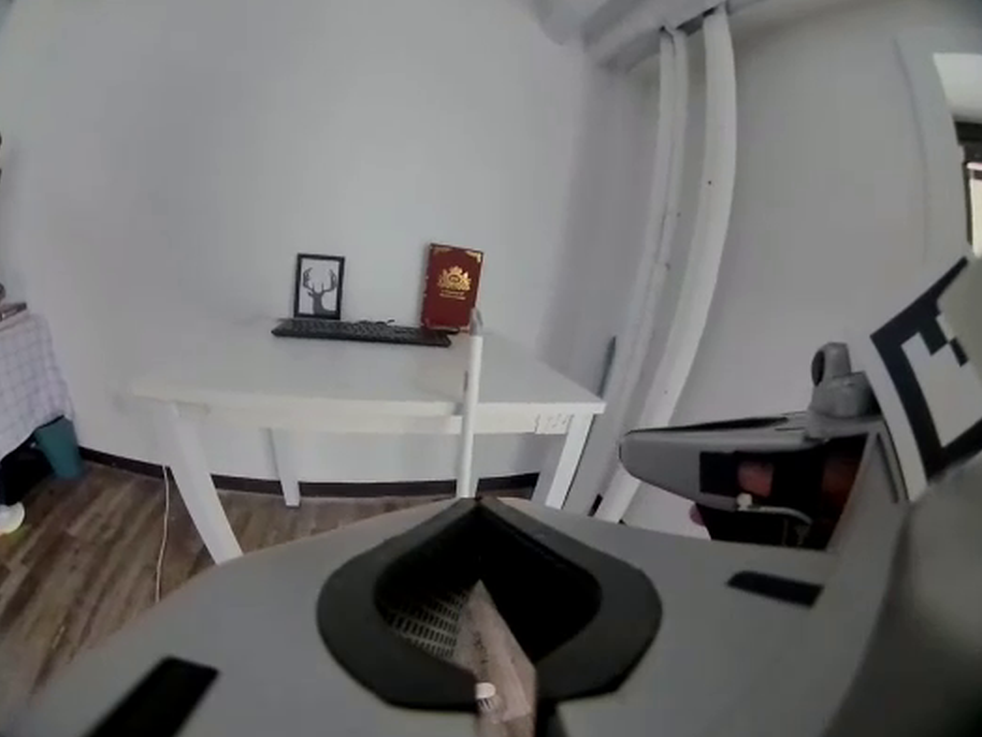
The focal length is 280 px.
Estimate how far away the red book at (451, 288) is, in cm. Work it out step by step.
True span ≈ 17.2 cm
Endpoints: (425, 285), (477, 291)
Apparent span = √((477 - 425)² + (291 - 285)²) = 52 px
Distance = focal length · true span / apparent span = 280 · 17.2 / 52 = 92.6 cm
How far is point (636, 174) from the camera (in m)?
0.994
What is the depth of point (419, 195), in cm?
82.2
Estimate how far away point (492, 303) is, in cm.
99.9
